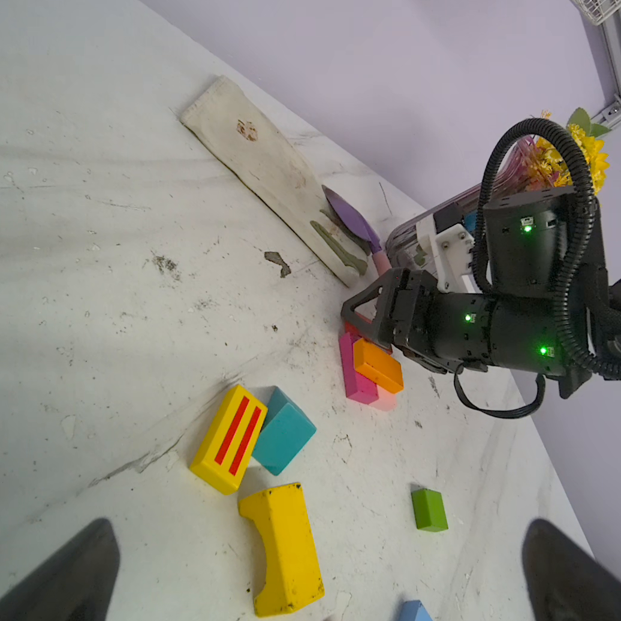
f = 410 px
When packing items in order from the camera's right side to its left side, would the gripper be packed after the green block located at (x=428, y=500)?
yes
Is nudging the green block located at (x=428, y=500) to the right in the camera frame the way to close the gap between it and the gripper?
no
